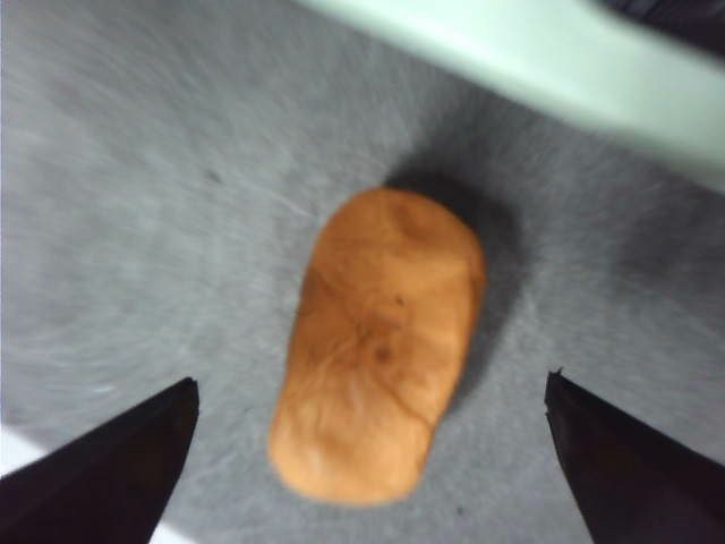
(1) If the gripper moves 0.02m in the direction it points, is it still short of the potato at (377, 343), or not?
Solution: No.
